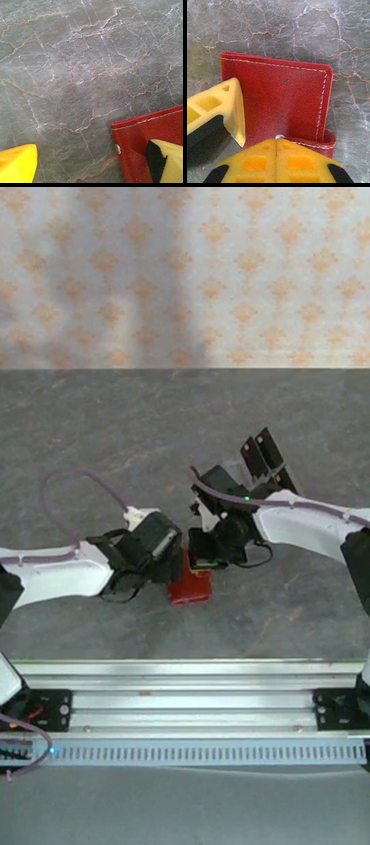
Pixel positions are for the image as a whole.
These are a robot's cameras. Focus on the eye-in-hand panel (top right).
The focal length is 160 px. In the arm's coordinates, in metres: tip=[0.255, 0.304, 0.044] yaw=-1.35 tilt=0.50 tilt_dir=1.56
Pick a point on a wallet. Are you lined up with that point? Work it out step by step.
Wallet: at (283, 95)
Where the gripper would land: (289, 131)
Error right in the image ≈ -0.005 m
Error up in the image ≈ 0.025 m
Image right, in the arm's axes = (cos(yaw), sin(yaw)) = (cos(-1.35), sin(-1.35)) = (0.219, -0.976)
Image up, in the arm's axes = (-sin(yaw), cos(yaw)) = (0.976, 0.219)
Move = error right · image right + error up · image up = -0.005 · (0.219, -0.976) + 0.025 · (0.976, 0.219) = (0.023, 0.010) m
Goal = tip + move = (0.255, 0.304) + (0.023, 0.010) = (0.278, 0.314) m
Distance to move = √(0.023² + 0.010²) = 0.025 m
Lined up (within 0.02 m)? 0.025 ≥ 0.02, so no
